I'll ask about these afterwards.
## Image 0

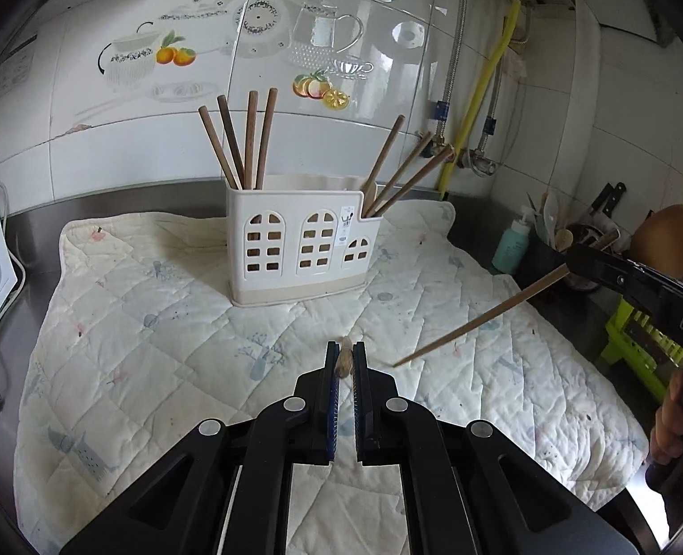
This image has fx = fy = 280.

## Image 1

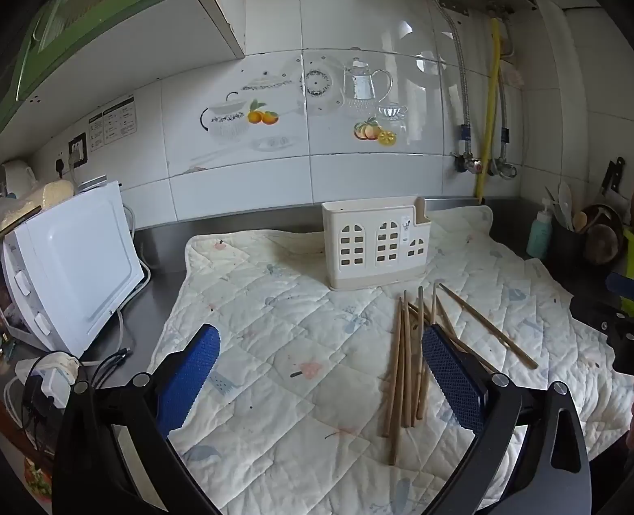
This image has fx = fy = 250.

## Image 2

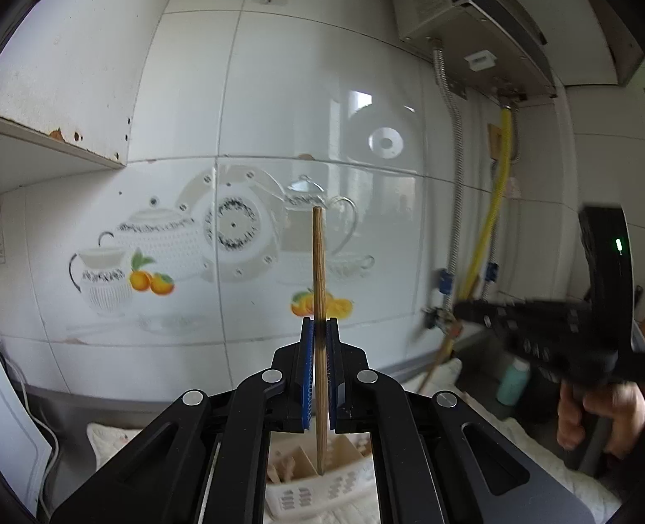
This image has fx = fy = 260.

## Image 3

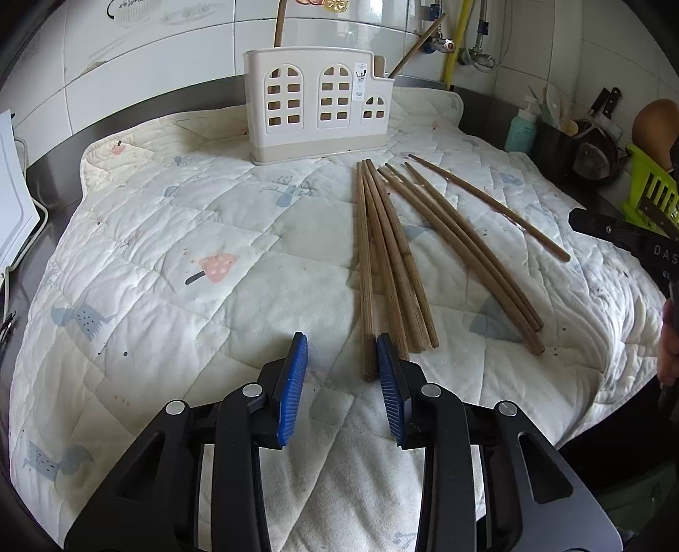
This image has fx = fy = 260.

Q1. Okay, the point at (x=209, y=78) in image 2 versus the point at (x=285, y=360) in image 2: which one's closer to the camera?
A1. point at (x=285, y=360) in image 2

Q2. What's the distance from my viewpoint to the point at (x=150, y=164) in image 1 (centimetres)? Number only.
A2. 46.6

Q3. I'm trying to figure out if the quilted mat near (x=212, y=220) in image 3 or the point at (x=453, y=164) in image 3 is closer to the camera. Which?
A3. quilted mat near (x=212, y=220) in image 3

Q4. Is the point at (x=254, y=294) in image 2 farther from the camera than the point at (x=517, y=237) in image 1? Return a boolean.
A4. False

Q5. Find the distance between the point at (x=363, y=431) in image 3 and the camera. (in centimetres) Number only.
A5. 9.7

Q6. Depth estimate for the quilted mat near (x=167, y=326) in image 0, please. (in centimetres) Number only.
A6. 26.0

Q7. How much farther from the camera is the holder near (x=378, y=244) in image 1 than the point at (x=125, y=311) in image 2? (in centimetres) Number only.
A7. 13.5

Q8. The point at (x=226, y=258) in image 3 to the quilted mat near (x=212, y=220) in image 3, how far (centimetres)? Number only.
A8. 5.5

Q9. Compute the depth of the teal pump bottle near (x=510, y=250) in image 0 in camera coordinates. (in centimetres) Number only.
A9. 52.7

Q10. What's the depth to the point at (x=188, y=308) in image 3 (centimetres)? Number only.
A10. 13.5

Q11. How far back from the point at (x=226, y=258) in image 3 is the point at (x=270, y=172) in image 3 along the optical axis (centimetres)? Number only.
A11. 9.9

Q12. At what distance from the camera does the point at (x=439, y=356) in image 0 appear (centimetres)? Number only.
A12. 29.7

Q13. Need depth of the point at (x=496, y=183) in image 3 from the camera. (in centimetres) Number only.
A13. 29.2

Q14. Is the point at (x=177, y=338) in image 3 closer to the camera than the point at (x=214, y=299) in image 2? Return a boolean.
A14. True

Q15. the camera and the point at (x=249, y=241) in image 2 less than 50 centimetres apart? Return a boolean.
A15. True

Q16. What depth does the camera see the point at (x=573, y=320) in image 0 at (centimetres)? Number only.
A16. 42.5

